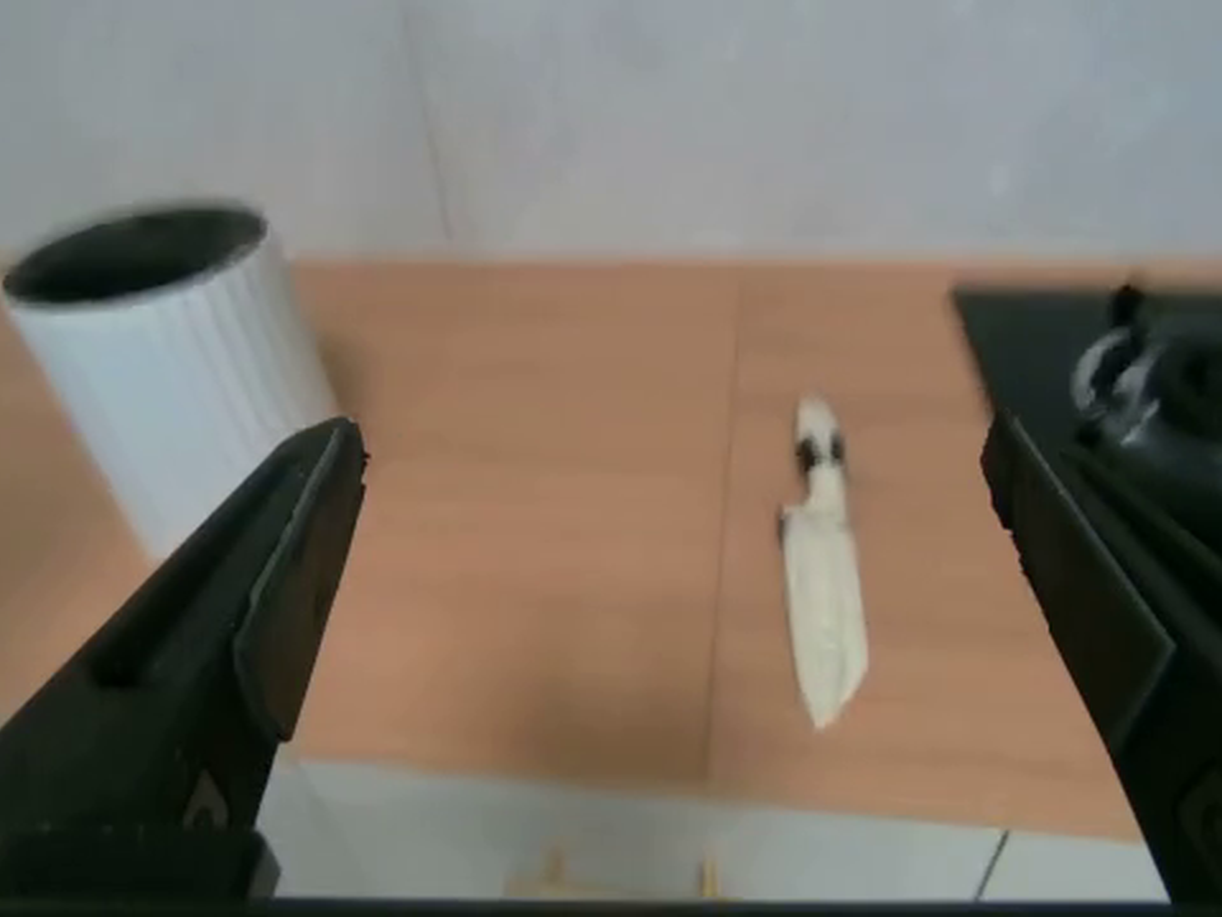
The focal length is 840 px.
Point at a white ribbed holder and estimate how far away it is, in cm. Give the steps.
Position in the image: (148, 301)
Edge pixels: (71, 419), (290, 292)
Apparent size = √((290 - 71)² + (419 - 292)²) = 253 px
Physical size ≈ 13.3 cm
Depth = focal length · physical size / apparent size = 840 · 13.3 / 253 = 44.2 cm
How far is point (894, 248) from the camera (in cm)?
84.6
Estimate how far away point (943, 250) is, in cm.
83.9
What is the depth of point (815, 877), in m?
0.492
